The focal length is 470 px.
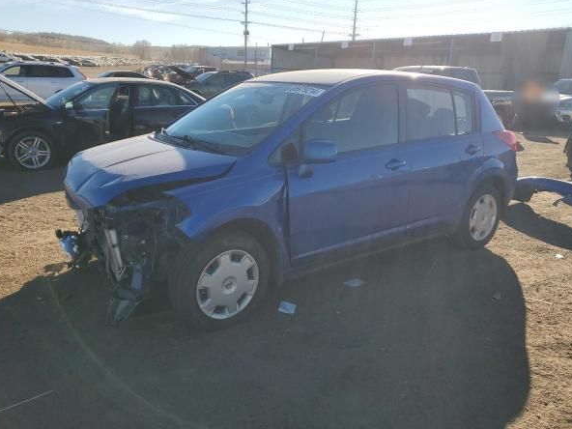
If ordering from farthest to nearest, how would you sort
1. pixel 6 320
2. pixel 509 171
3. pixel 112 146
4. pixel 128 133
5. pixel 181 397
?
pixel 128 133
pixel 509 171
pixel 112 146
pixel 6 320
pixel 181 397

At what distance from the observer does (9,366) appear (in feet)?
9.59

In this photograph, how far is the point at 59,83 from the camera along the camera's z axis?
1614 centimetres

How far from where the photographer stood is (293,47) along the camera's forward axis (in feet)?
119

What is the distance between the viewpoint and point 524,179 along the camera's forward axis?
260 inches

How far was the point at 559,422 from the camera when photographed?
105 inches

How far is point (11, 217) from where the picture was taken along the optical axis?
5624 millimetres

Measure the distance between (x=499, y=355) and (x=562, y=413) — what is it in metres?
0.56

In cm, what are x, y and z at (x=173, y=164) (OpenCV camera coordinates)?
(-79, -35, 330)

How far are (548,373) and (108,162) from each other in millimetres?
3364

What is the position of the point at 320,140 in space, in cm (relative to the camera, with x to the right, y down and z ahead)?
(25, -53, 340)

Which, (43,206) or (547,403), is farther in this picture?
(43,206)

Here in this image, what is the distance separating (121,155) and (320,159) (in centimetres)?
155

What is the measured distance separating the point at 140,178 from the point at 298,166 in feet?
3.67

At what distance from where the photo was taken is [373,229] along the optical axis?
13.1 ft

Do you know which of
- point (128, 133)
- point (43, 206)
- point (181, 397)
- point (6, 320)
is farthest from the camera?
point (128, 133)

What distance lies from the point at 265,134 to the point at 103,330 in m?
1.83

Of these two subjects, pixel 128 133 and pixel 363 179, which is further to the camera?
pixel 128 133

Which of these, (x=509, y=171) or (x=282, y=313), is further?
(x=509, y=171)

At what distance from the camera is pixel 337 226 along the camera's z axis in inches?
147

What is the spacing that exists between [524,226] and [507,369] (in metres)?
3.45

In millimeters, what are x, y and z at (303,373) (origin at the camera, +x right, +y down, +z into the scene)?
(112, 1000, 2978)

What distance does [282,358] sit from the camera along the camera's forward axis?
123 inches
